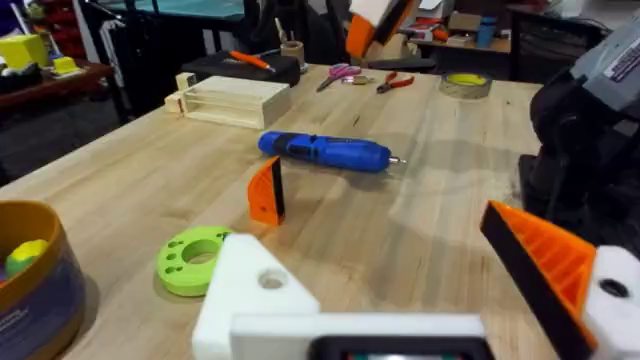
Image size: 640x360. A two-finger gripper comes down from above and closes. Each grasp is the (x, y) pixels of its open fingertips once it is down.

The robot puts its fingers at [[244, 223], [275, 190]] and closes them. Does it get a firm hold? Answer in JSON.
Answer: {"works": false, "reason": "finger_hits_object"}

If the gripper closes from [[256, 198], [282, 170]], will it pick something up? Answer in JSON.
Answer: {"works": true}

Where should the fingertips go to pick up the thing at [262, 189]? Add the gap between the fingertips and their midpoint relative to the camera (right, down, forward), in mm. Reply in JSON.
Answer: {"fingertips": [[238, 196], [294, 173]], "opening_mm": 77, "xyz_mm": [-58, 0, 429]}

